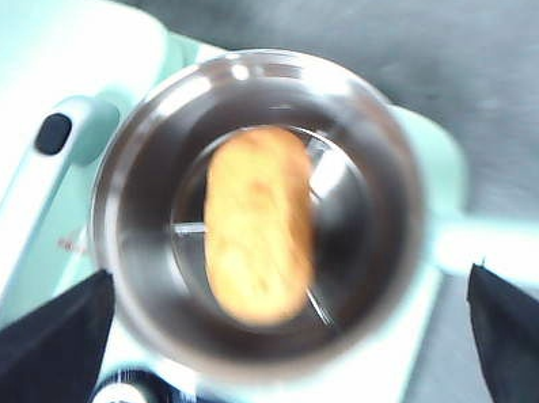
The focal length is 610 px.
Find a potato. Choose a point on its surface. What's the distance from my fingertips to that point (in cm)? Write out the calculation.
Where the fingertips would meet: pixel (295, 288), depth ≈ 12.3 cm
Potato: pixel (257, 204), depth ≈ 27.2 cm
Forward = object depth - fingertip depth = 27.2 - 12.3 = 14.9 cm
Right of the fingertips ≈ -1.6 cm
Down from the fingertips ≈ -0.2 cm
Total distance = sqrt(forward^2 + right^2 + down^2) = sqrt(14.9^2 + (-1.6)^2 + (-0.2)^2) = 15.0 cm
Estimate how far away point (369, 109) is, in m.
0.268
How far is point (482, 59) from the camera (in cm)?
42.2
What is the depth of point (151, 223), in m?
0.298
